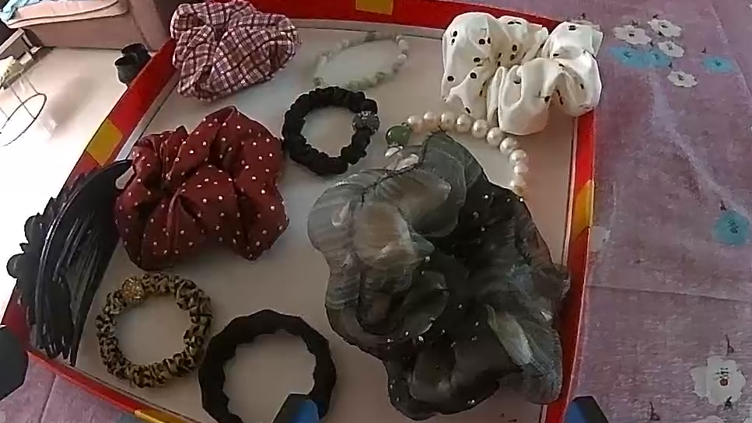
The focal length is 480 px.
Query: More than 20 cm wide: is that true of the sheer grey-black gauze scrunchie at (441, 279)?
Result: Nope.
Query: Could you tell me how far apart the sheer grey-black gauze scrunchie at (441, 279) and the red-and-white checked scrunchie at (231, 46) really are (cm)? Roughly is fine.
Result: 20
